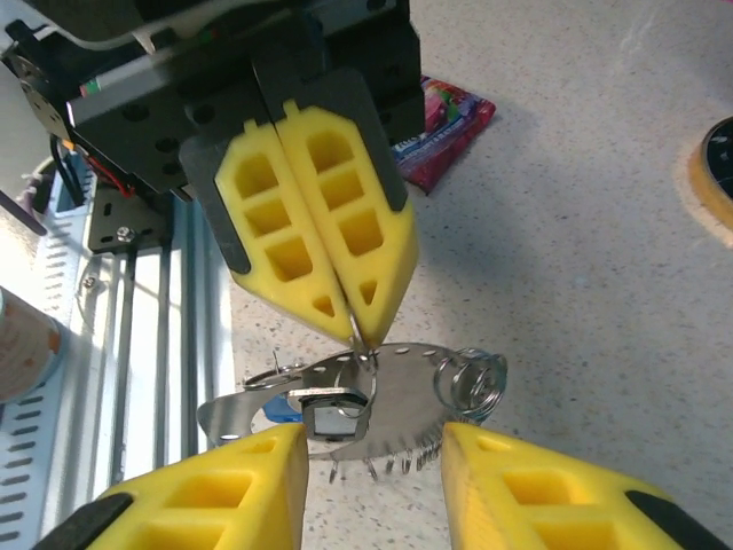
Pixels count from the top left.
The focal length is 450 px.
Pulling the can near <31, 338> to centre it in the picture: is the leading edge its right or left side? -> Right.
Would nudging the can near <31, 338> leftward in the camera's view give it more room from the snack packet near <456, 114>? -> Yes.
